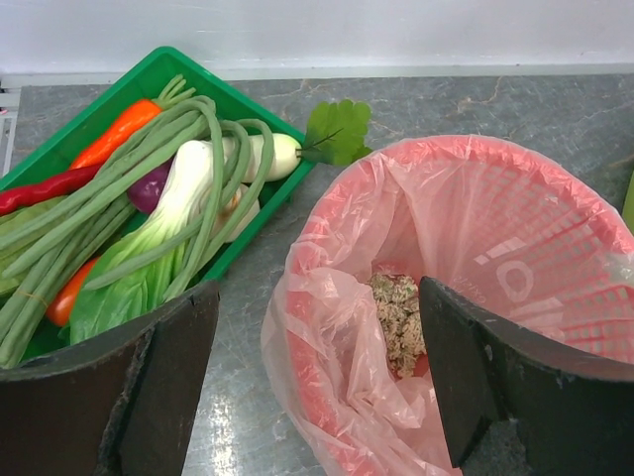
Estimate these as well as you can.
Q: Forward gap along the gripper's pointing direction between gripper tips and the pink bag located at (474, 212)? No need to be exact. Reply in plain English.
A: Looks like 14 centimetres.
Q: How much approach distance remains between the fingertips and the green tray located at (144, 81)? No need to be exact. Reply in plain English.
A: 37 centimetres ahead.
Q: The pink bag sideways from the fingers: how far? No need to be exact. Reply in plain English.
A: Roughly 13 centimetres right.
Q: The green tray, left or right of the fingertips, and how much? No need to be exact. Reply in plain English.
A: 21 centimetres left.
